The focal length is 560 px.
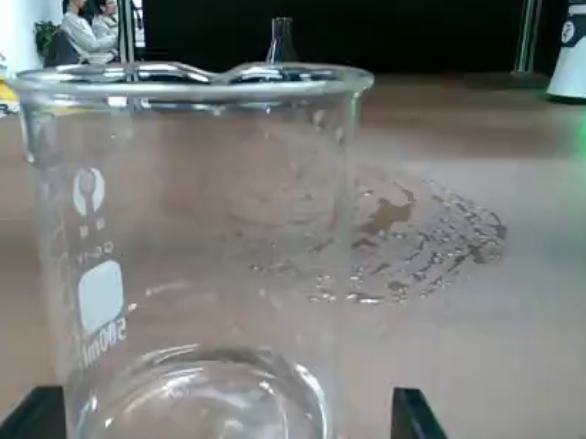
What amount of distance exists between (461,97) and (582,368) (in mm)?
915

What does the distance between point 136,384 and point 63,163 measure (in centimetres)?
7.2

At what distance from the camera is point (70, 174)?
0.563 feet

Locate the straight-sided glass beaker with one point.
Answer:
[188, 292]

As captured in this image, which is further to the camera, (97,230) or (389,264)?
(389,264)

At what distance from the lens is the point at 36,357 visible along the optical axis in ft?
0.747

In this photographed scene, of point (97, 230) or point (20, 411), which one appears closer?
point (20, 411)

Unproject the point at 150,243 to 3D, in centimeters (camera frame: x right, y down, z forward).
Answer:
(-4.5, 0.7, 17.2)

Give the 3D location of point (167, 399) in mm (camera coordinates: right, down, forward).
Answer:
(-37, 53, 162)

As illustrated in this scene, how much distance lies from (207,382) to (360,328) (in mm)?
106

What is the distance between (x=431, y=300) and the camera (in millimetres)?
284

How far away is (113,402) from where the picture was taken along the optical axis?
16.1 cm

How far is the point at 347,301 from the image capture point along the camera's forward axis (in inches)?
11.05

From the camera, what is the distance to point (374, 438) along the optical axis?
188mm

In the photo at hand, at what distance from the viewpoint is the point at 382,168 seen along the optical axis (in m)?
0.537

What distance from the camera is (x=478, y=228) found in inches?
15.10

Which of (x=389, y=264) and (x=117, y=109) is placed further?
(x=389, y=264)

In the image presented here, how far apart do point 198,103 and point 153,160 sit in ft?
0.089
